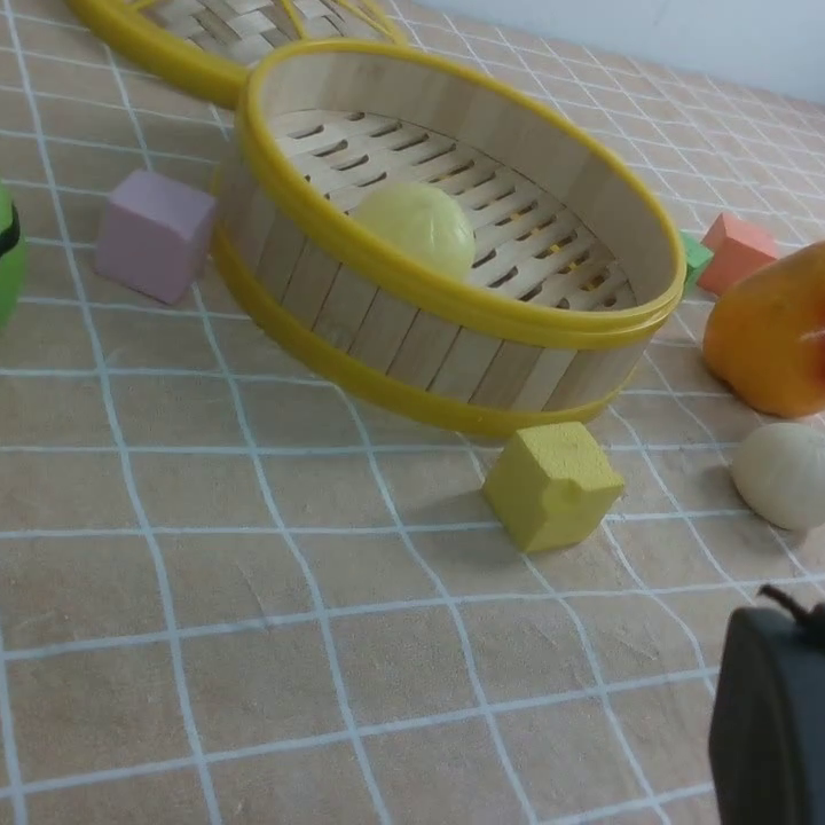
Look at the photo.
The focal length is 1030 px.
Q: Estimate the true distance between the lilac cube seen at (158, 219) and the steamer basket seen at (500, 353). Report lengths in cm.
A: 14.4 cm
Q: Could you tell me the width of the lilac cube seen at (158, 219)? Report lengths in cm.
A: 4.1 cm
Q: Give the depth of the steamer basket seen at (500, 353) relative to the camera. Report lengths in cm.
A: 41.2 cm
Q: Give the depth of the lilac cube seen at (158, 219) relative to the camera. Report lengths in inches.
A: 15.9 in
